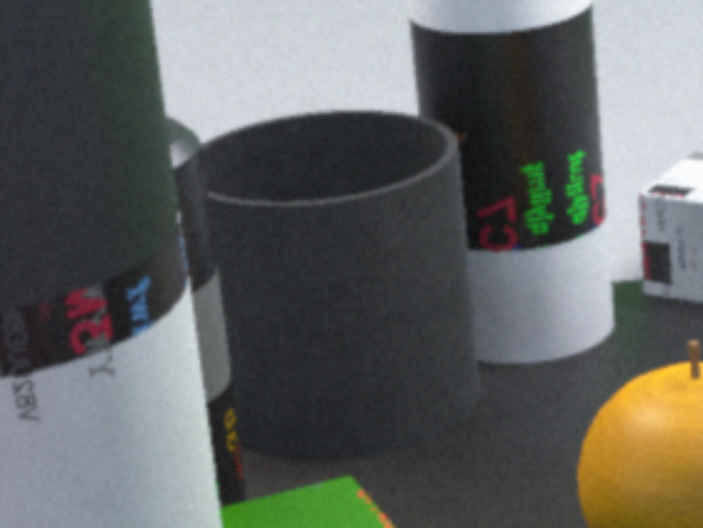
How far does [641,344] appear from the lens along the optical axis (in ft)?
2.778

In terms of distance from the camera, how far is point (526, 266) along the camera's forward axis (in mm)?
829

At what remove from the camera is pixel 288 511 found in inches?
26.58

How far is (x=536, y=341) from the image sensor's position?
0.839 m

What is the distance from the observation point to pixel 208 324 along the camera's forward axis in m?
0.685

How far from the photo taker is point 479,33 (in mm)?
801

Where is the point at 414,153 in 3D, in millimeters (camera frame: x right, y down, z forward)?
(20, -36, 826)

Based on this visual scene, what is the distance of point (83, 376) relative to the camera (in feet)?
1.725

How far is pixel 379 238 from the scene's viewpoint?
0.764 metres

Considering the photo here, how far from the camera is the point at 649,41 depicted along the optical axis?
3.817 feet
